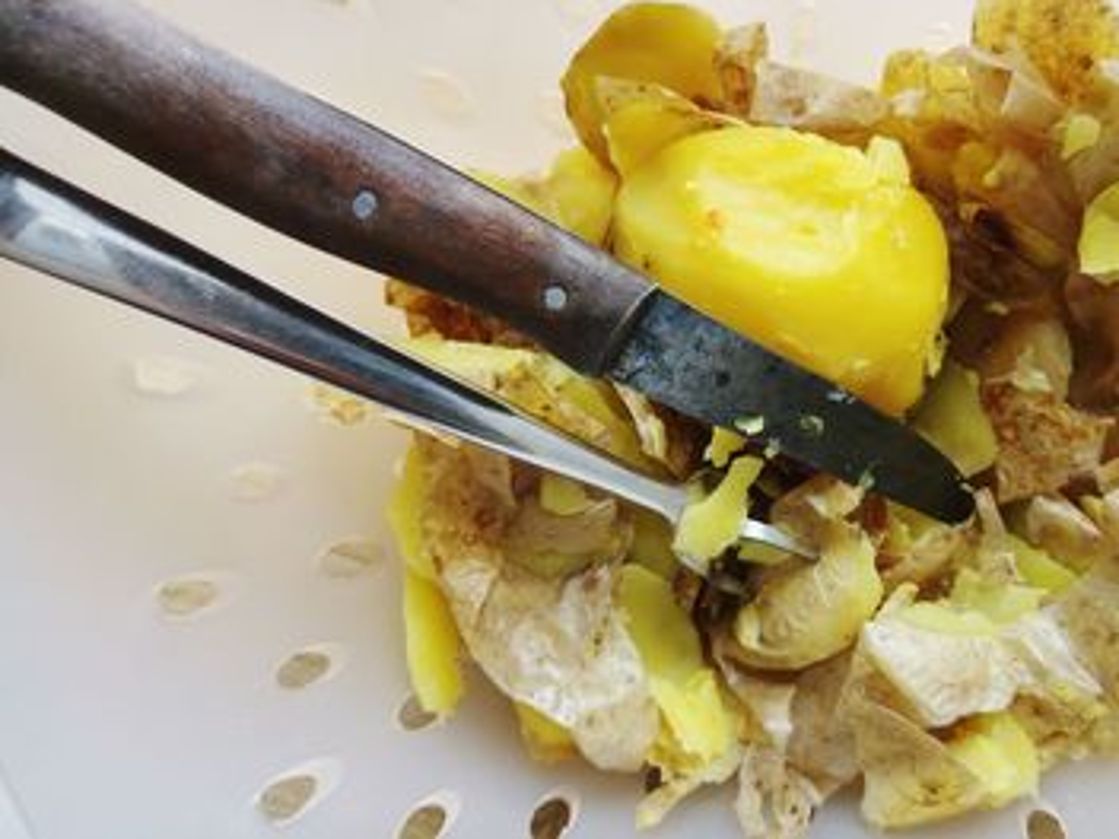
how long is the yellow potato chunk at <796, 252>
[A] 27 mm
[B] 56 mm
[B]
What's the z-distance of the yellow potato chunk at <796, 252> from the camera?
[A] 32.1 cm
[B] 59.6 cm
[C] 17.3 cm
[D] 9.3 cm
[A]
